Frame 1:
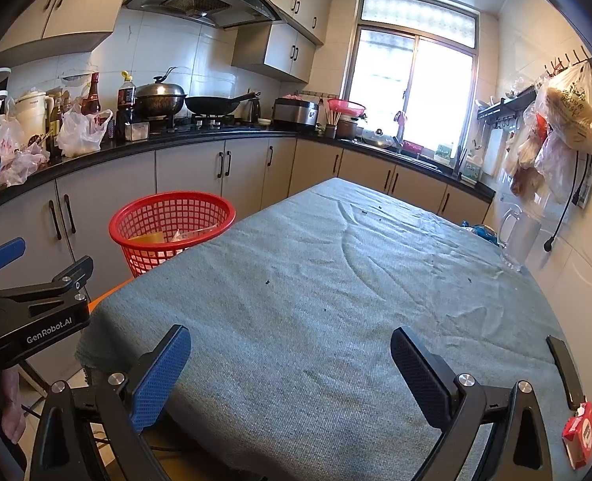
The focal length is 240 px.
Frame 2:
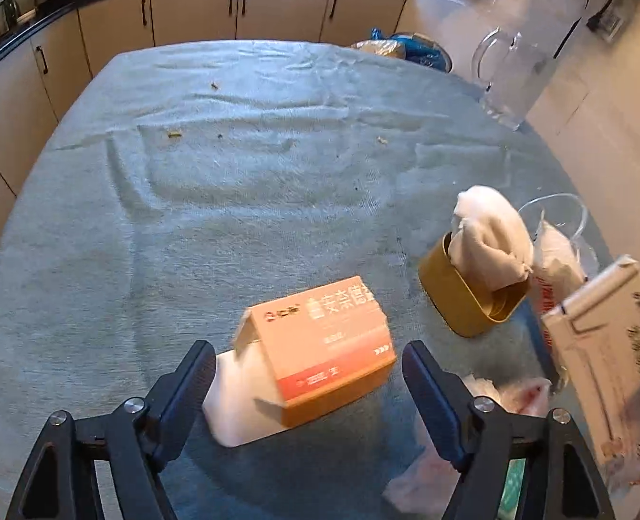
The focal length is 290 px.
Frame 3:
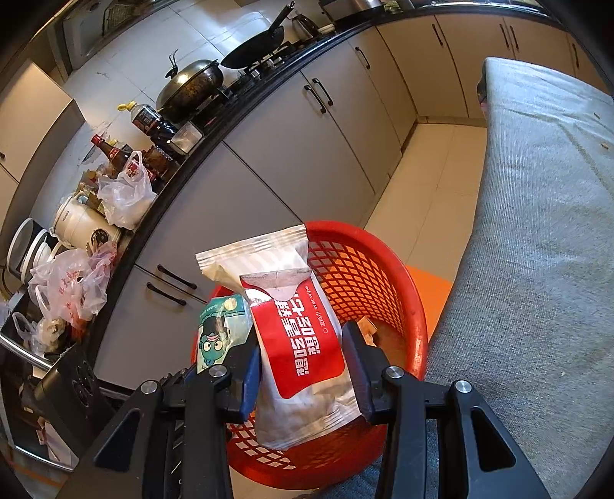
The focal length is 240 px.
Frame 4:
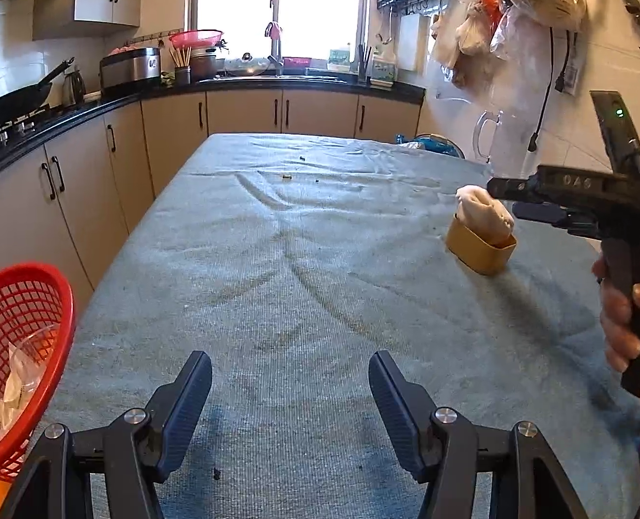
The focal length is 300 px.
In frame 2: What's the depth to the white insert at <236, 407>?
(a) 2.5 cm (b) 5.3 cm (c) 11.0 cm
c
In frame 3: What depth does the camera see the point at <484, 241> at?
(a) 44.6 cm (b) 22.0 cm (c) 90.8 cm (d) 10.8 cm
d
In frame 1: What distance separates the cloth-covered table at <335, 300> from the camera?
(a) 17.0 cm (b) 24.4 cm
b
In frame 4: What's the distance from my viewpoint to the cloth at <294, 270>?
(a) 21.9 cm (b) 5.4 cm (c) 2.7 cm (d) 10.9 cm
a
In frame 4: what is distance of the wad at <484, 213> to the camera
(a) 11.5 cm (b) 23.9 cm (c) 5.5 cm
b
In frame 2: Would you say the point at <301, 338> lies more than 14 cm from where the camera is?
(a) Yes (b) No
b
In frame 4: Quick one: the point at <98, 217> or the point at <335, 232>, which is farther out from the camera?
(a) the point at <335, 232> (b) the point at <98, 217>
b
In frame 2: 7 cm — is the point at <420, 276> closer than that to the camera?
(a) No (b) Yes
a
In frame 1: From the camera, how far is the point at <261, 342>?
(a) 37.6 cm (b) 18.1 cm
b
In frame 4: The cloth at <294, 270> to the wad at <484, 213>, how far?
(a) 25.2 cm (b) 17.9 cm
b
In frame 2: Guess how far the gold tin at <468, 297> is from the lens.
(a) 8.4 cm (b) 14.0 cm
b
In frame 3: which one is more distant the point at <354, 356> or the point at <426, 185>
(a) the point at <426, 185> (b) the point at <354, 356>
a
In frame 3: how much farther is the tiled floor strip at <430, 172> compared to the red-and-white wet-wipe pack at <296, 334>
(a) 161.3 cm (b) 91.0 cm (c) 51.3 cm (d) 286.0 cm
b
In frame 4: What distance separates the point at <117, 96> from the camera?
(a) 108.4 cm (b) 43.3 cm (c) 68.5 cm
a
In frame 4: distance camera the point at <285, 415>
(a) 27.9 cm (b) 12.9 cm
b
